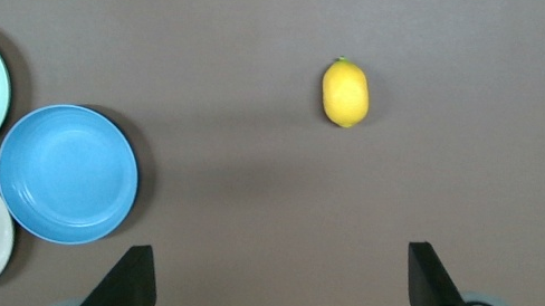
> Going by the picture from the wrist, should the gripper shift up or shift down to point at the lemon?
Up
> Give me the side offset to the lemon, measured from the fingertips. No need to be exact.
Right: 2 in
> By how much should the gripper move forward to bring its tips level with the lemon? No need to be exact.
15 in
